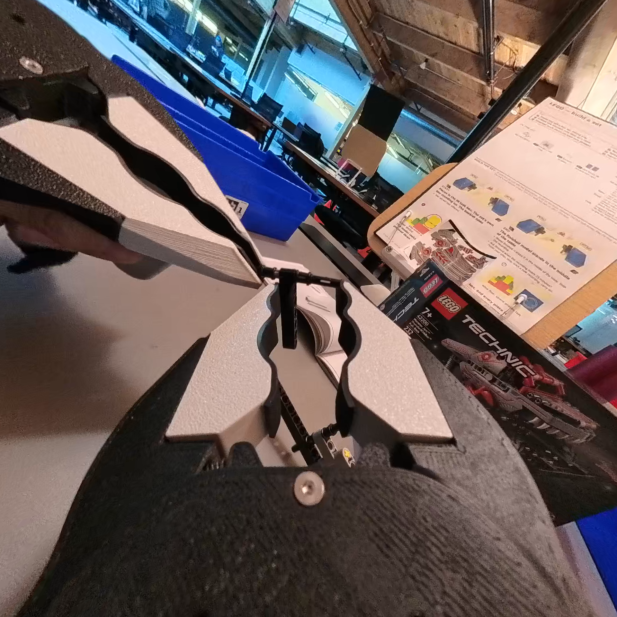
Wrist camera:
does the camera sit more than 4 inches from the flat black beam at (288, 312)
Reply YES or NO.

YES

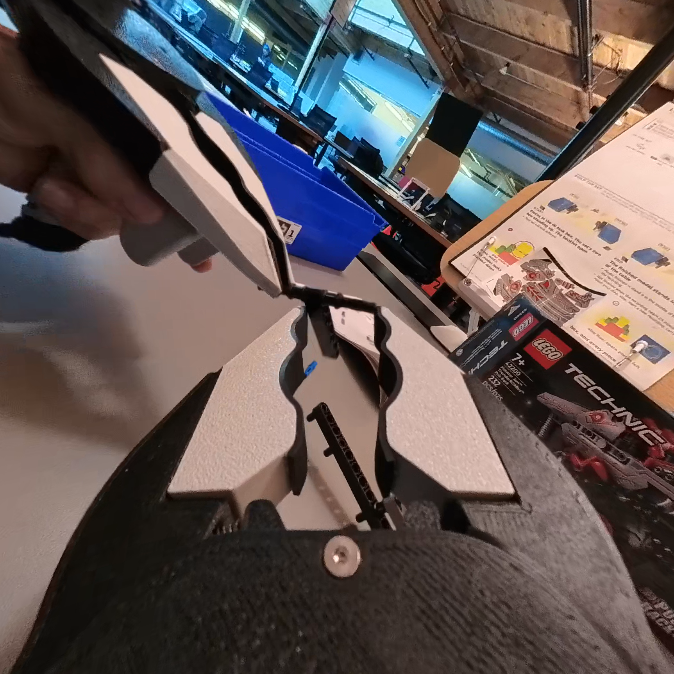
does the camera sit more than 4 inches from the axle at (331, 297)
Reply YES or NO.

YES

